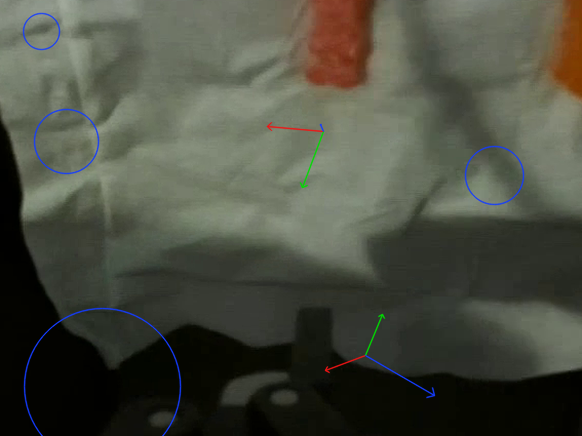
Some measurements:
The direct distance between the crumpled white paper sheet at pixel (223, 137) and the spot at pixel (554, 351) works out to 12 centimeters.
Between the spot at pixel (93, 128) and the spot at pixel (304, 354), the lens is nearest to the spot at pixel (304, 354).
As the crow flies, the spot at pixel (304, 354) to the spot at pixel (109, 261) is 9 centimeters.
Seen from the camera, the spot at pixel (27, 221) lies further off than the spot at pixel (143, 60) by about 4 centimeters.
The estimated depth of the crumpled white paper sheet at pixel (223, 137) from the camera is 17 centimeters.
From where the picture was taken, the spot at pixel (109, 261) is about 21 centimeters away.
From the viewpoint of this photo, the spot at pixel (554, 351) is 21 centimeters away.
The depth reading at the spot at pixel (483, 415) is 24 centimeters.
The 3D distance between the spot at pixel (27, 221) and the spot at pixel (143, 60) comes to 6 centimeters.
